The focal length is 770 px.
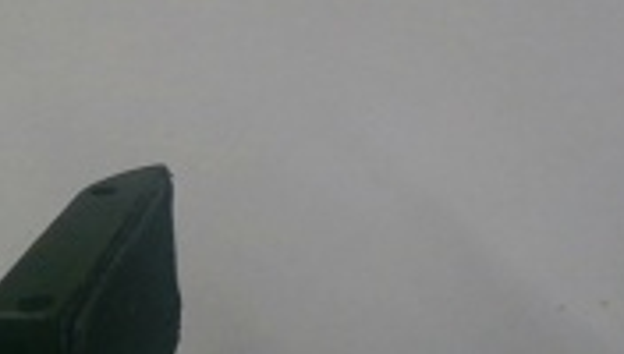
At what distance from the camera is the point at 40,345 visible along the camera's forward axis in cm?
6.7

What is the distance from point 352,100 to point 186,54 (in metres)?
0.045

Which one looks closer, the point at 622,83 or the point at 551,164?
the point at 551,164

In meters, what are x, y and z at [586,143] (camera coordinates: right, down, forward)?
(0.073, -0.009, 0.202)

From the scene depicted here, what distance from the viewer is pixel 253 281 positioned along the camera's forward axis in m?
0.166

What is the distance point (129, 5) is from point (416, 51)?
0.264ft

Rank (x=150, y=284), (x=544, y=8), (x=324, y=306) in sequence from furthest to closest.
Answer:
(x=544, y=8)
(x=324, y=306)
(x=150, y=284)

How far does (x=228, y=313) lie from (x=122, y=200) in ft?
0.251

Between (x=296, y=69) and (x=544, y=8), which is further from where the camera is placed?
(x=544, y=8)

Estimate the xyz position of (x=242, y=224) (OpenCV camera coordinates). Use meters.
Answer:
(-0.015, 0.011, 0.174)

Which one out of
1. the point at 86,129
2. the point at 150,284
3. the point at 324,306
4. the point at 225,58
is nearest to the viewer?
the point at 150,284

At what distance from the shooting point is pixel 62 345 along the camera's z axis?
0.067 m

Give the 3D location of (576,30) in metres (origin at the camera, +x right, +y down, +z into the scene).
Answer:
(0.081, -0.045, 0.231)

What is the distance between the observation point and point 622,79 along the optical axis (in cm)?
22.0

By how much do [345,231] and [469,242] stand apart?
0.096 feet

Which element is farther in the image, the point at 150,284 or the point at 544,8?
the point at 544,8

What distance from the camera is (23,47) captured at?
0.198 metres

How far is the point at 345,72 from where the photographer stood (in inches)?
8.15

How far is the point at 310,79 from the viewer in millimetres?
204

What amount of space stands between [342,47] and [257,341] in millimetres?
91

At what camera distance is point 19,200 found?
6.72 inches

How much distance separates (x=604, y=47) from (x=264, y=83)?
0.344ft

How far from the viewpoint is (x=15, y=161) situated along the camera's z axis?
0.177m
